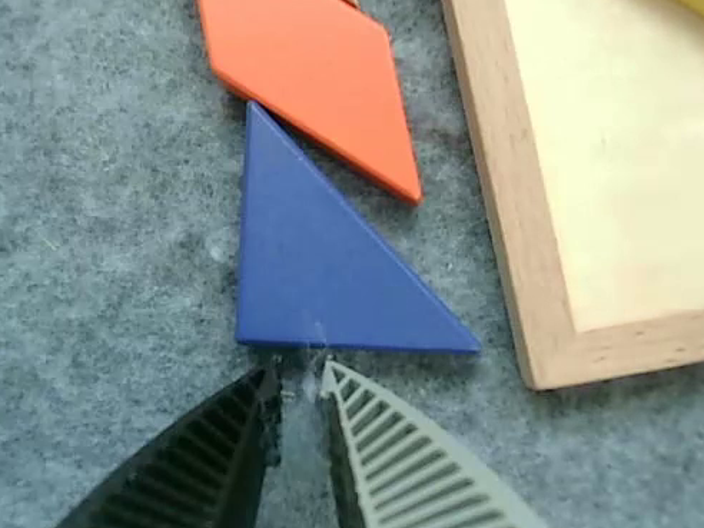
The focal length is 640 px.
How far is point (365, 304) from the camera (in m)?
0.122
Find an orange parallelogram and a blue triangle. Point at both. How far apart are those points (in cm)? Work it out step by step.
Orange parallelogram: pixel (296, 50), depth ≈ 12.6 cm
Blue triangle: pixel (322, 282), depth ≈ 12.3 cm
Gap in the image plane ≈ 4.5 cm
Depth gap = 12.6 - 12.3 = 0.3 cm
Distance = √(gap in the image plane² + depth gap²) = √(4.5² + 0.3²) = 4.5 cm
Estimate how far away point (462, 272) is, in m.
0.131
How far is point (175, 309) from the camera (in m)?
0.134
